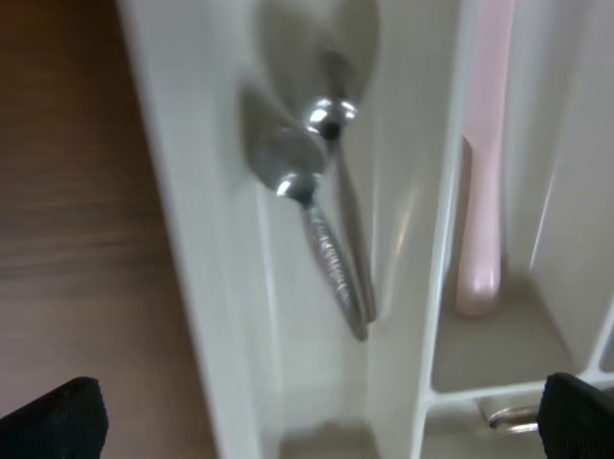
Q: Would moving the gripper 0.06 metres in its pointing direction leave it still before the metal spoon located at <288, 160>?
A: yes
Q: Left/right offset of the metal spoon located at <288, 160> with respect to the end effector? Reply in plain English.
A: 0.014 metres left, approximately.
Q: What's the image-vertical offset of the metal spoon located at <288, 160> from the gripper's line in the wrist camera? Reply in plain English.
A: The metal spoon located at <288, 160> is 0.019 metres up.
